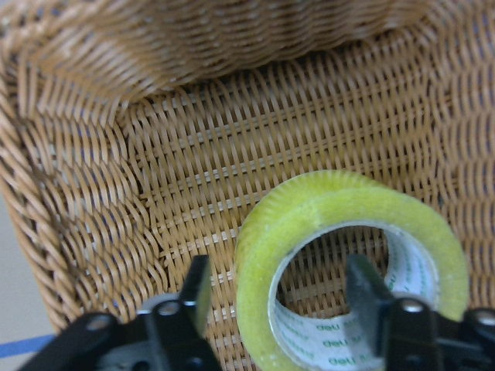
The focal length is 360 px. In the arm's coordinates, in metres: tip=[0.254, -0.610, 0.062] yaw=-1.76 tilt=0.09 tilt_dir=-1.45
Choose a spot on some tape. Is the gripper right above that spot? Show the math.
Tape: at (319, 202)
Spot straight below the gripper: (278, 268)
Offset right in the picture ≈ 0.019 m
Offset up in the picture ≈ 0.030 m
Picture right, in the arm's axes = (cos(yaw), sin(yaw)) = (cos(-1.76), sin(-1.76)) = (-0.188, -0.982)
Picture up, in the arm's axes = (-sin(yaw), cos(yaw)) = (0.982, -0.188)
Move = offset right × picture right + offset up × picture up = 0.019 × (-0.188, -0.982) + 0.030 × (0.982, -0.188) = (0.026, -0.024) m
New position = tip + move = (0.254, -0.610) + (0.026, -0.024) = (0.280, -0.634) m
Length of the move = √(0.026² + (-0.024)²) = 0.035 m
Lined up (within 0.02 m)? 0.035 ≥ 0.02, so no
